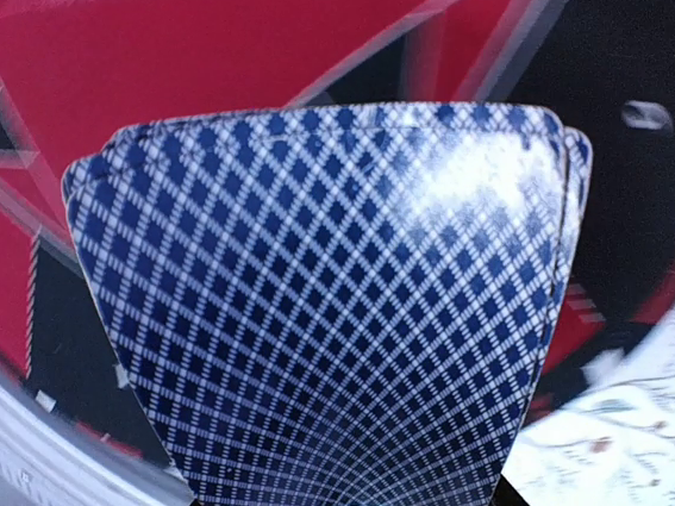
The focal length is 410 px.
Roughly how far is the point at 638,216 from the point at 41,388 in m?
0.28

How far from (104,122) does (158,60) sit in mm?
31

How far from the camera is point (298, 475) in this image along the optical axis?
0.218ft

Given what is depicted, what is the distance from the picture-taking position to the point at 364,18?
0.10 metres

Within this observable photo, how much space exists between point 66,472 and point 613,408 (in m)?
0.31

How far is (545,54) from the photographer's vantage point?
0.322 feet

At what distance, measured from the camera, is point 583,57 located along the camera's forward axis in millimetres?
96

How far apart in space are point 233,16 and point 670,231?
160 mm

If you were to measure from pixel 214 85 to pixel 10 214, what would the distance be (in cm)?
11.8

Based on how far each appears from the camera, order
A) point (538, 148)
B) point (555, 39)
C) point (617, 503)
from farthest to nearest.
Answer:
point (617, 503)
point (555, 39)
point (538, 148)

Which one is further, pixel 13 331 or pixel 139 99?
pixel 13 331

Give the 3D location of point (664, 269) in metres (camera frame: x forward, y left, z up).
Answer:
(0.111, -0.115, -0.006)

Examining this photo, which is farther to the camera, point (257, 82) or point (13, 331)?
point (13, 331)

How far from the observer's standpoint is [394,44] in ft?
0.34

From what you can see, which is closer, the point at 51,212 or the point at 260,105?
the point at 260,105

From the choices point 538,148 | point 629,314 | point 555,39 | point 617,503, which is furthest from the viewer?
point 617,503

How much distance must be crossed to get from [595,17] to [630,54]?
0.02 m

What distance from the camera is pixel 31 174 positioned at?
5.26 inches

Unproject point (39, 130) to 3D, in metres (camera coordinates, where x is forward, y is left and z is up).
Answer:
(0.127, 0.120, 0.049)

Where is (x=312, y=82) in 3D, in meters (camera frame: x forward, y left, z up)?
(0.111, 0.008, 0.049)

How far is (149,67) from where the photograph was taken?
11.5 cm

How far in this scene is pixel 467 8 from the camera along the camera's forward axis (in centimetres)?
9.8

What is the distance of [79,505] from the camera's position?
0.21 meters
